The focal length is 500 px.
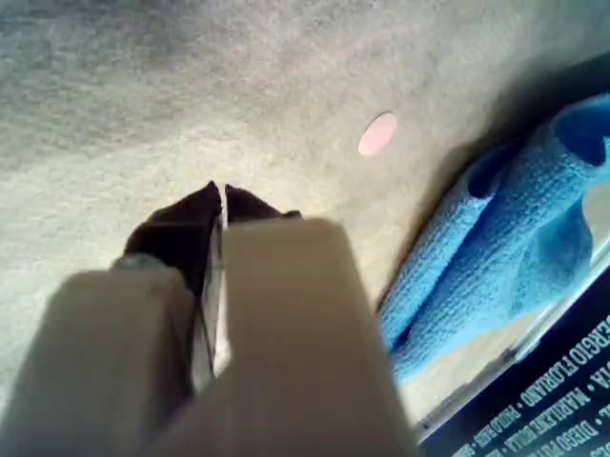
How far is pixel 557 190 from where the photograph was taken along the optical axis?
0.134m
